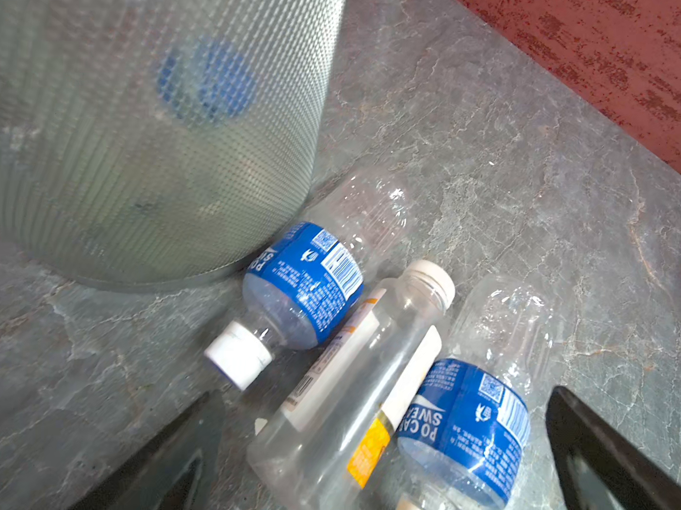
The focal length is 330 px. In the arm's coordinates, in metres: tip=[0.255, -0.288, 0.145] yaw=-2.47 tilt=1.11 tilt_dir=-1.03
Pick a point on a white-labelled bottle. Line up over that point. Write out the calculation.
White-labelled bottle: pixel (361, 385)
Spot straight below the gripper: (341, 436)
Offset right in the image ≈ 0.009 m
Offset up in the image ≈ 0.021 m
Image right, in the arm's axes = (cos(yaw), sin(yaw)) = (cos(-2.47), sin(-2.47)) = (-0.783, -0.622)
Image up, in the arm's axes = (-sin(yaw), cos(yaw)) = (0.622, -0.783)
Move = offset right × image right + offset up × image up = 0.009 × (-0.783, -0.622) + 0.021 × (0.622, -0.783) = (0.006, -0.022) m
New position = tip + move = (0.255, -0.288) + (0.006, -0.022) = (0.261, -0.310) m
Length of the move = √(0.006² + (-0.022)²) = 0.023 m
Lined up before the move (within 0.02 m)? 0.023 ≥ 0.02, so no
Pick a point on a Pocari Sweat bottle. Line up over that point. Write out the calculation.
Pocari Sweat bottle: pixel (306, 284)
Spot straight below the gripper: (341, 436)
Offset right in the image ≈ -0.025 m
Offset up in the image ≈ 0.067 m
Image right, in the arm's axes = (cos(yaw), sin(yaw)) = (cos(-2.47), sin(-2.47)) = (-0.783, -0.622)
Image up, in the arm's axes = (-sin(yaw), cos(yaw)) = (0.622, -0.783)
Move = offset right × image right + offset up × image up = -0.025 × (-0.783, -0.622) + 0.067 × (0.622, -0.783) = (0.061, -0.037) m
New position = tip + move = (0.255, -0.288) + (0.061, -0.037) = (0.316, -0.325) m
Length of the move = √(0.061² + (-0.037)²) = 0.071 m
Lined up before the move (within 0.02 m)? 0.071 ≥ 0.02, so no
